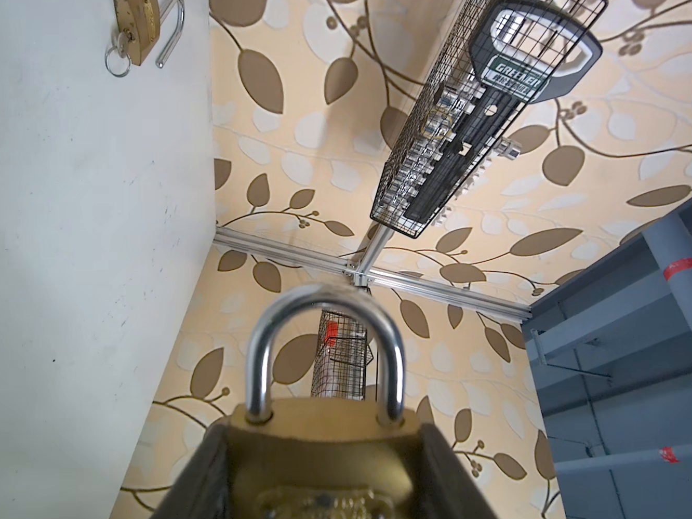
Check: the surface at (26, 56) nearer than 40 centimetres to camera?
Yes.
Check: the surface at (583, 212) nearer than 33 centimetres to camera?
No.
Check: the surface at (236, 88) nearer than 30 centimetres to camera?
No.
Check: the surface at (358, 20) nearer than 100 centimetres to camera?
Yes.
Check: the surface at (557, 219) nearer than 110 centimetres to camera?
Yes.
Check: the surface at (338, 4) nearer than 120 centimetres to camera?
Yes.
